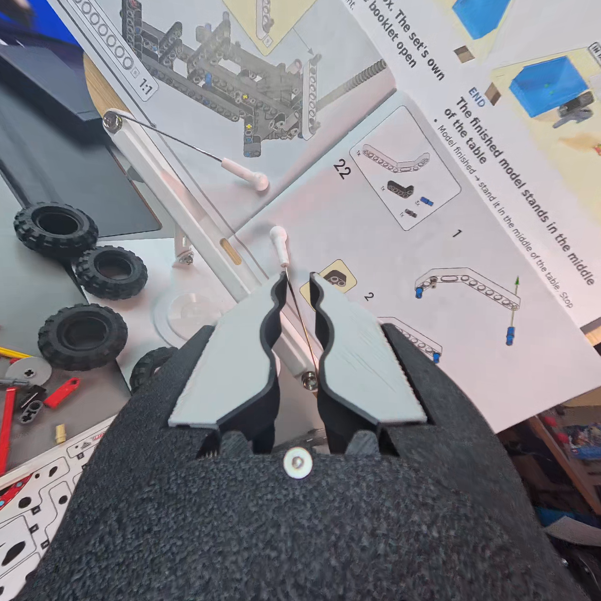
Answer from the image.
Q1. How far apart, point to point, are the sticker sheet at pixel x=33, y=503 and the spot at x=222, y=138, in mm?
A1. About 264 millimetres.

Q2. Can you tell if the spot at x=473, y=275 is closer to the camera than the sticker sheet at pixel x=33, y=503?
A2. Yes.

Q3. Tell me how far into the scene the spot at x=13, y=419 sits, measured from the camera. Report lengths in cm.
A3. About 17.6 centimetres.

